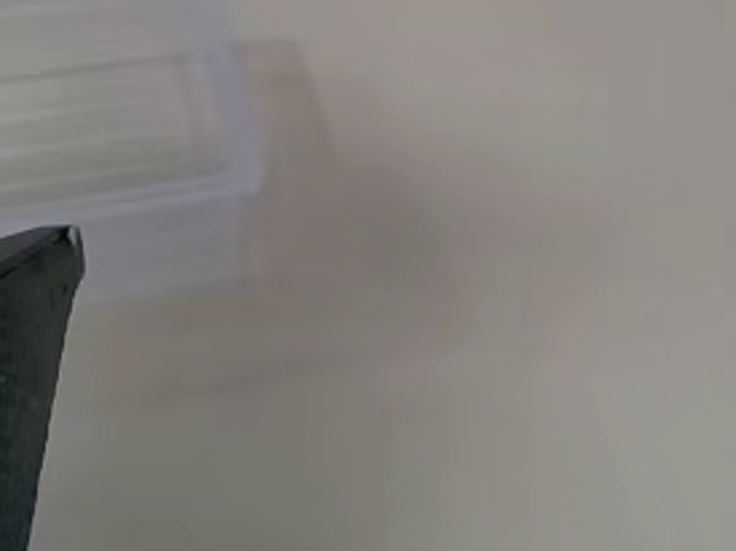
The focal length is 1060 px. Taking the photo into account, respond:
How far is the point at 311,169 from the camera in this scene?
0.31 metres

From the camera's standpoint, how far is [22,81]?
31.7 cm

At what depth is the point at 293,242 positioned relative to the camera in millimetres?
291

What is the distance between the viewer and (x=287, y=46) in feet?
1.11

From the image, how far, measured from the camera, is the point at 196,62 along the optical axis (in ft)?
1.08

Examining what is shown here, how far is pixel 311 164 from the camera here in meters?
0.31
